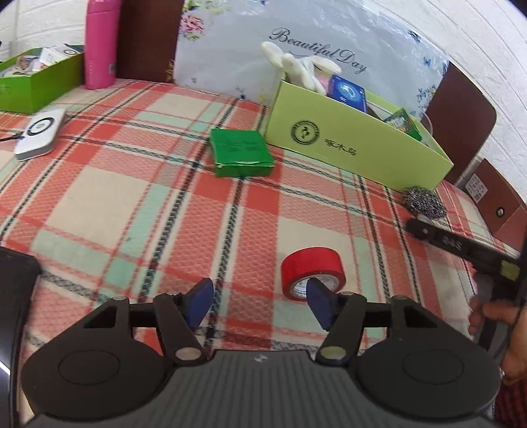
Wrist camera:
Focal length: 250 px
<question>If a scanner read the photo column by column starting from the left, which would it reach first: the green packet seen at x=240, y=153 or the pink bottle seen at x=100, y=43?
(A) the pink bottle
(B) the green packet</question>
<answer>(A) the pink bottle</answer>
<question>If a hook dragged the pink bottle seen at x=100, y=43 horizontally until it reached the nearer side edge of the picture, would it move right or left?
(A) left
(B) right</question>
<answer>(A) left</answer>
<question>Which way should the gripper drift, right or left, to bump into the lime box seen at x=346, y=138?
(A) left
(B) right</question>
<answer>(B) right</answer>
